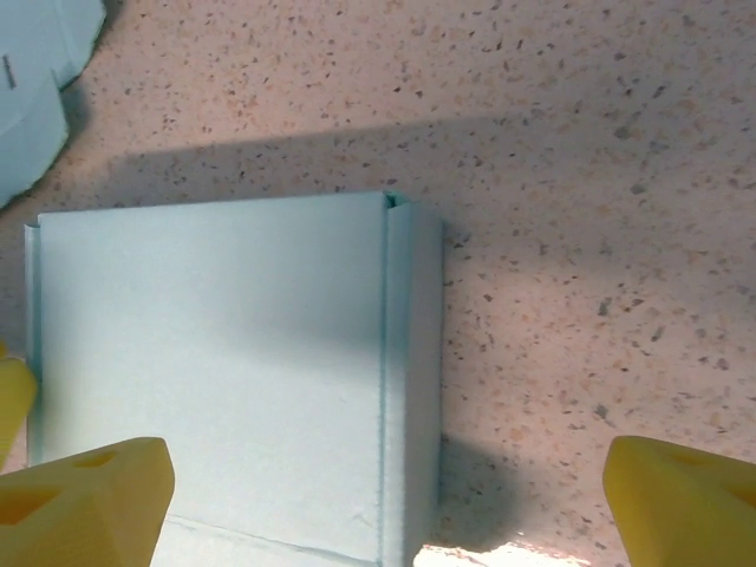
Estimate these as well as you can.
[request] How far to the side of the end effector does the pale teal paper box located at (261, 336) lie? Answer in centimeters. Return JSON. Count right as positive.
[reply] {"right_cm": -3.8}
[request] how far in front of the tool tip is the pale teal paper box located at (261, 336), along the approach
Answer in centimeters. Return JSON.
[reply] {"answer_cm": 5.1}
